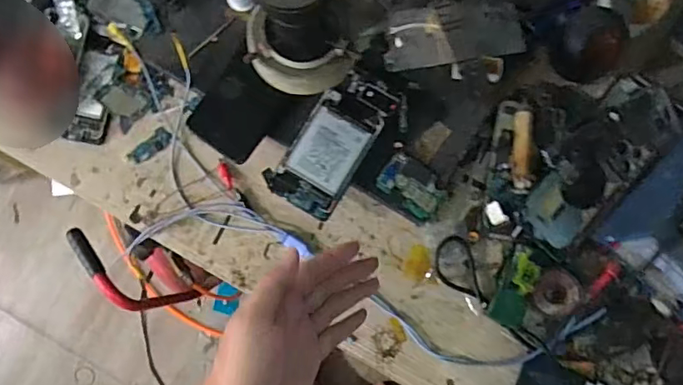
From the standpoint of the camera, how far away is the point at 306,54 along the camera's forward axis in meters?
0.438

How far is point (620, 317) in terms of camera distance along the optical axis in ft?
1.792

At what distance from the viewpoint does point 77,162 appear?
59.8cm

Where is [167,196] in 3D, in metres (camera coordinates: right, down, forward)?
(-0.194, 0.004, 0.592)

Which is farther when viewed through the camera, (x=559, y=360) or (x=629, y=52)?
(x=629, y=52)

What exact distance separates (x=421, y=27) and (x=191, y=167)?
0.300 metres

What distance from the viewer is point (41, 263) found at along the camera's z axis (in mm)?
1359

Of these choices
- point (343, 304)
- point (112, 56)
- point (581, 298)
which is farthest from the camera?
point (112, 56)

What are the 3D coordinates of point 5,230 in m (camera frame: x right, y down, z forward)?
(-0.851, 0.096, 1.347)

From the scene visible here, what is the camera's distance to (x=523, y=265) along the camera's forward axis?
54.1 cm

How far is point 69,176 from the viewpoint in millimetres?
595

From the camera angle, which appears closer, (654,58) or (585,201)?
(585,201)

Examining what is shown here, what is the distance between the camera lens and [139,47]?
0.599 metres

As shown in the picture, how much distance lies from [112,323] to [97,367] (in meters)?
0.119

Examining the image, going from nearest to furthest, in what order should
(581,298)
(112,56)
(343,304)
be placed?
(343,304), (581,298), (112,56)

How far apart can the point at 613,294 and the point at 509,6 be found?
1.088 ft

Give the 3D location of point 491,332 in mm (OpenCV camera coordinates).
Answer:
(160, 150, 568)

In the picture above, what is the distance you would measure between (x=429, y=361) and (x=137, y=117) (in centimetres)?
42.1

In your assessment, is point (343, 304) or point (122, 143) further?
point (122, 143)

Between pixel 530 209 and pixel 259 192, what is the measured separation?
288 mm

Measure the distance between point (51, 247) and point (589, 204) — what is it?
51.10 inches

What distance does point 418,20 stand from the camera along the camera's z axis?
1.948ft

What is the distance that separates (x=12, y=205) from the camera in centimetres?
135.4
